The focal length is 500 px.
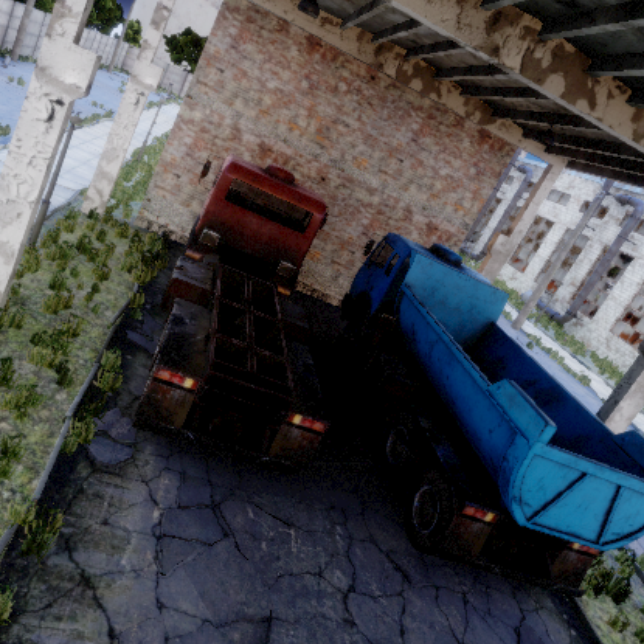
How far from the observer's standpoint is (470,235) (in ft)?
169

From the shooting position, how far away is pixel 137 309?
10671 mm

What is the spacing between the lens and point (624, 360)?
33029 millimetres

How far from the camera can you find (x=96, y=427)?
299 inches

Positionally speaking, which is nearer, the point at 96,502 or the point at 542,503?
the point at 96,502

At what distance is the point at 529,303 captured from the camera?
2925 cm

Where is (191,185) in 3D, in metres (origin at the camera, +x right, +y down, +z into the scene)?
(-4.20, -4.45, 15.32)

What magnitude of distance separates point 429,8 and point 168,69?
70387 millimetres

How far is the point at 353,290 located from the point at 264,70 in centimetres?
720

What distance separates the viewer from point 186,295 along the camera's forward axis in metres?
10.2

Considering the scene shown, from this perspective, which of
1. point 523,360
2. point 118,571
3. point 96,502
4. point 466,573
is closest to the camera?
point 118,571

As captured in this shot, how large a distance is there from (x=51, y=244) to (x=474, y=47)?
10.4 m

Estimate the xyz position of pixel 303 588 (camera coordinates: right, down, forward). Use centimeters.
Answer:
(-27, 344, 712)

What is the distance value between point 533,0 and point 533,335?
80.2ft

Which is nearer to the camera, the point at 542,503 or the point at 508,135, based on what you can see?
the point at 542,503

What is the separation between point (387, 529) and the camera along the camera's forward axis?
8.99 meters

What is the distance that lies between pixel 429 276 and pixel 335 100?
22.2ft

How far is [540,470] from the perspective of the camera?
24.3ft

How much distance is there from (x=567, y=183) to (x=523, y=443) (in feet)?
137

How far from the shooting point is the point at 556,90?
8189mm

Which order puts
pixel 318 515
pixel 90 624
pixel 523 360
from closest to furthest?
pixel 90 624 → pixel 318 515 → pixel 523 360

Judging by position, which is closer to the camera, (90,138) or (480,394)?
(480,394)

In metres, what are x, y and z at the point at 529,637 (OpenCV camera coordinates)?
(3.12, 4.67, 8.45)
